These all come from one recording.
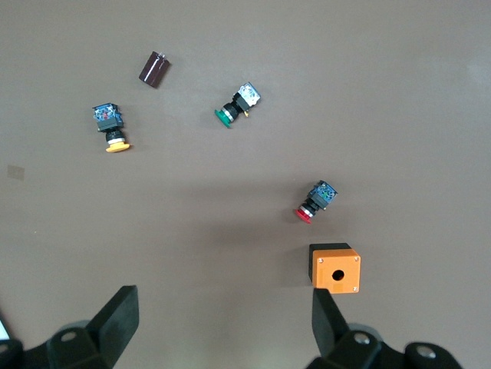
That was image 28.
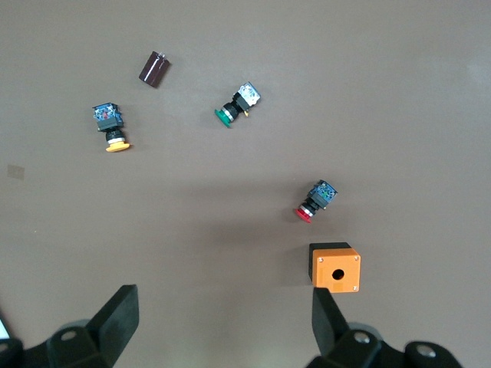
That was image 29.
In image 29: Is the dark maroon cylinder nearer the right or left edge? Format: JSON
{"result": "left"}
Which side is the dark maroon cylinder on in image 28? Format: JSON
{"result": "left"}
